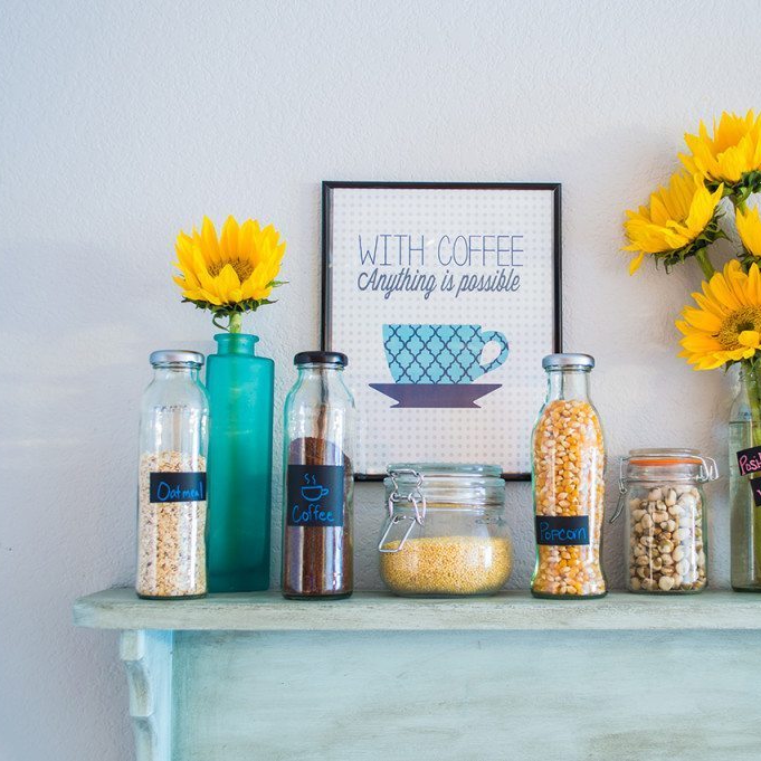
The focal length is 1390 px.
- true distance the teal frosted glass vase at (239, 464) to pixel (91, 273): 0.25m
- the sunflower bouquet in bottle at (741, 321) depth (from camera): 1.26m
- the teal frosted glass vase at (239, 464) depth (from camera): 1.23m
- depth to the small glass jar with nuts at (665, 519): 1.21m
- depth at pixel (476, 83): 1.34m
